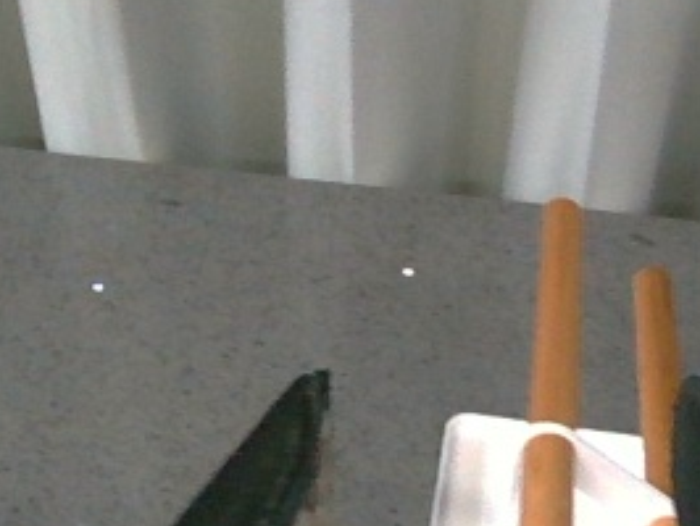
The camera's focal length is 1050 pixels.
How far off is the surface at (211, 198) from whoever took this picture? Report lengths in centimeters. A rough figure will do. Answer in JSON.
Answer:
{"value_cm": 65}
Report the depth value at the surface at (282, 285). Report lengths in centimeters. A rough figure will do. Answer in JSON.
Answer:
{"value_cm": 58}
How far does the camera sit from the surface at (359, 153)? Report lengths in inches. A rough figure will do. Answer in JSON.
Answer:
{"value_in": 25}
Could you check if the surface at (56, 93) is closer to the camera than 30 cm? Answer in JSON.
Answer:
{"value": false}
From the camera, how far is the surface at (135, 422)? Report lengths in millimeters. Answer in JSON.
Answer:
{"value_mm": 497}
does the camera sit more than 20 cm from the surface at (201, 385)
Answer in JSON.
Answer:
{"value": true}
